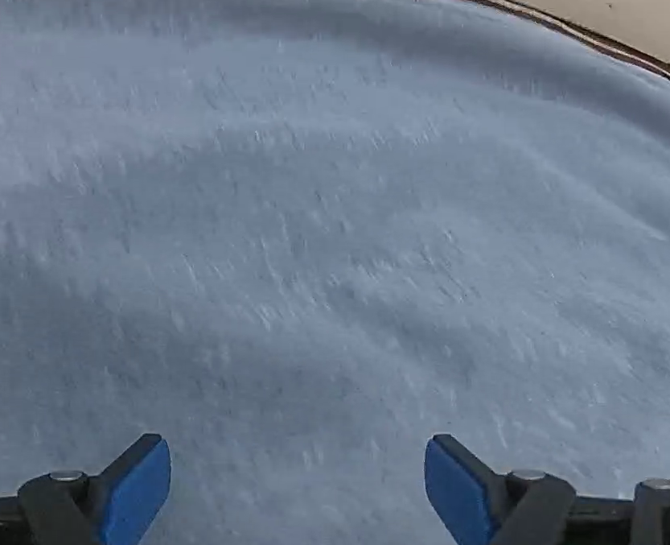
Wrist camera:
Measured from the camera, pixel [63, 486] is 92 mm away.
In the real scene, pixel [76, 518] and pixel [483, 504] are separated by 73 mm, point to point.
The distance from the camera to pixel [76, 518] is 80 mm.
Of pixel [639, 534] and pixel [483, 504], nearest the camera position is pixel [639, 534].
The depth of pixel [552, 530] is 82 mm.
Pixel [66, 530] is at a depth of 76 mm.
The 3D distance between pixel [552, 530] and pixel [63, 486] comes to 82 mm.
